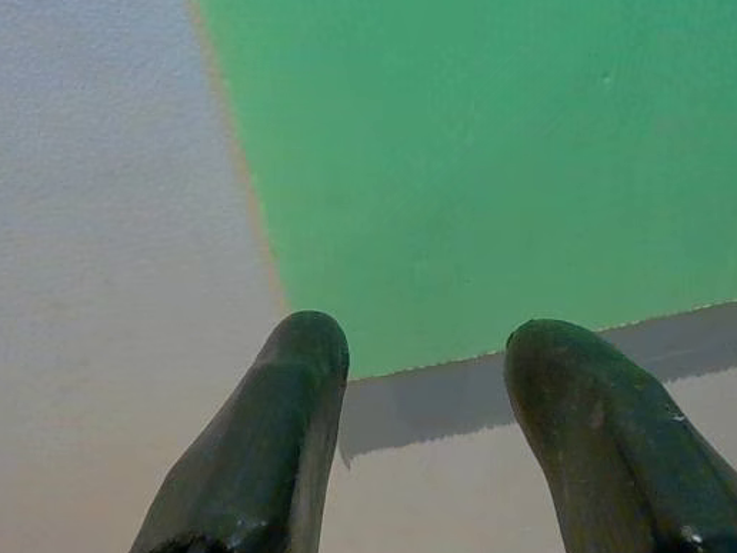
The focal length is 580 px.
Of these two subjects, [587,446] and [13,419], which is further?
[13,419]

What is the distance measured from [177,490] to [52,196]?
19.7 centimetres

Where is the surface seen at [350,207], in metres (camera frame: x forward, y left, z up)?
(0.226, 0.007, 0.026)

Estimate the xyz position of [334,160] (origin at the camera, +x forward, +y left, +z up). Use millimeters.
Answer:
(216, 12, 42)

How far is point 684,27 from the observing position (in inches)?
7.96

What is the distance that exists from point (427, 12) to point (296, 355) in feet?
0.491

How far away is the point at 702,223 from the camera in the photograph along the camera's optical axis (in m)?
0.247

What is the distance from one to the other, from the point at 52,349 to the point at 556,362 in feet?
0.817

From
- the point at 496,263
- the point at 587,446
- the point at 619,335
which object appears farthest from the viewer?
the point at 619,335

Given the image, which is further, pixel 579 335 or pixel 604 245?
pixel 604 245

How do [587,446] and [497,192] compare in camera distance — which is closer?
[587,446]

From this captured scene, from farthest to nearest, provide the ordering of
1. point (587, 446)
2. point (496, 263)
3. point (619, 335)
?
point (619, 335)
point (496, 263)
point (587, 446)

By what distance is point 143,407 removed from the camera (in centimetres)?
28.9

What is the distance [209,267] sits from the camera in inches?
9.75

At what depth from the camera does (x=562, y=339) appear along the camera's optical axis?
0.086 meters

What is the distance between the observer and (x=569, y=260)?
0.822ft

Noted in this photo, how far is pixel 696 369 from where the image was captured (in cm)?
31.3

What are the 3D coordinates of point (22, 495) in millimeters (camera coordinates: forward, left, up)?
(315, 187, -118)

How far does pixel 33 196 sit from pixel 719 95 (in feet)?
0.860

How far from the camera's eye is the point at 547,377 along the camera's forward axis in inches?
3.37

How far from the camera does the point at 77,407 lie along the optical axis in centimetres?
28.5

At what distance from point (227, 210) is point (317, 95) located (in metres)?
0.061

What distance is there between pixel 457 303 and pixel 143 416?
0.547 ft
